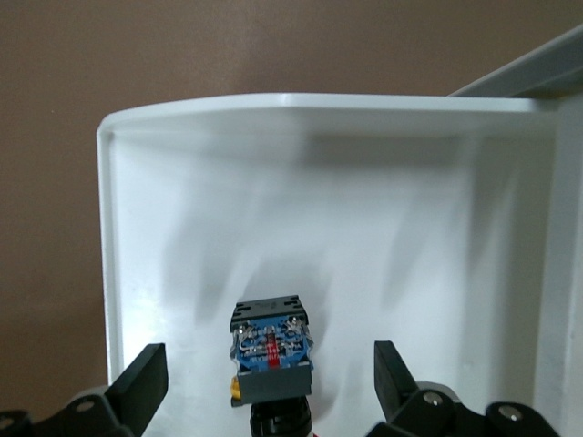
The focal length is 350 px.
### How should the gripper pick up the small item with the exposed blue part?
Gently, by its dark sides

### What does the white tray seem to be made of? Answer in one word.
Plastic

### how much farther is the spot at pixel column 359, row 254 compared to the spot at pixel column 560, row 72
Around 2.9 inches, I think.

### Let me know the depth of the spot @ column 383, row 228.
7.2 inches.

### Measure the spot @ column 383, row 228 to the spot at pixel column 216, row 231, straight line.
I get 3.4 inches.

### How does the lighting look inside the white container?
It is fairly bright, with soft shadows falling across the white surface.

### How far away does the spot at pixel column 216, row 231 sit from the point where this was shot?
The camera is 7.3 inches from the spot at pixel column 216, row 231.

